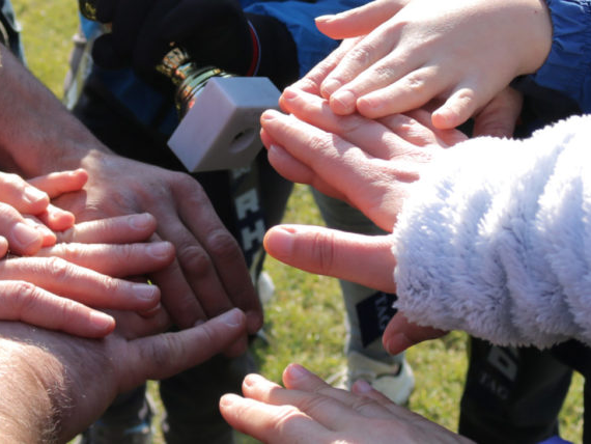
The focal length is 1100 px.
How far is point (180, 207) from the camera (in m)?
0.74
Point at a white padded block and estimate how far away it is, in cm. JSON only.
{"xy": [223, 123], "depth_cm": 63.7}
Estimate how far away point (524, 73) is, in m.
0.63
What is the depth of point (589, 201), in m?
0.47
